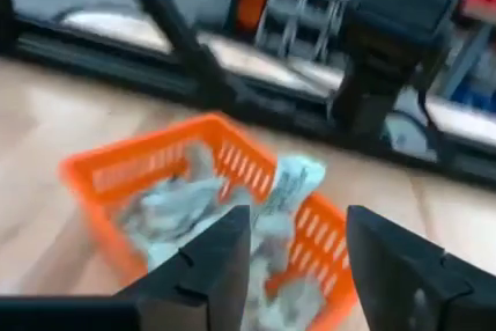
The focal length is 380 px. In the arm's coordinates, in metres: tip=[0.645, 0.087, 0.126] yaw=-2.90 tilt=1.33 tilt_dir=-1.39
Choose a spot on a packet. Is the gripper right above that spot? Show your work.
Packet: at (287, 191)
Spot straight below the gripper: below the image
Error right in the image ≈ 0.019 m
Error up in the image ≈ 0.090 m
Image right, in the arm's axes = (cos(yaw), sin(yaw)) = (cos(-2.90), sin(-2.90)) = (-0.971, -0.239)
Image up, in the arm's axes = (-sin(yaw), cos(yaw)) = (0.239, -0.971)
Move = error right × image right + error up × image up = 0.019 × (-0.971, -0.239) + 0.090 × (0.239, -0.971) = (0.003, -0.092) m
Goal = tip + move = (0.645, 0.087) + (0.003, -0.092) = (0.648, -0.005) m
Length of the move = √(0.003² + (-0.092)²) = 0.092 m
Lined up (within 0.02 m)? 0.092 ≥ 0.02, so no
